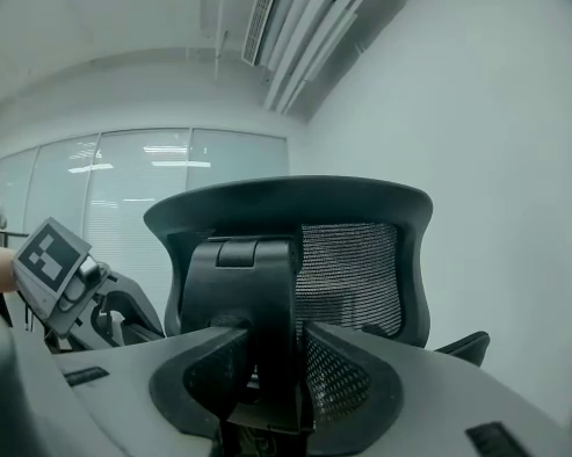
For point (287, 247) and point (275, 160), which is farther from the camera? Point (275, 160).
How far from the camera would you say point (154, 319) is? Close to 19 cm.
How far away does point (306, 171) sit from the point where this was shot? I'd estimate 201 cm.
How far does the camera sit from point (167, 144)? Point (167, 144) sits about 151 cm away.
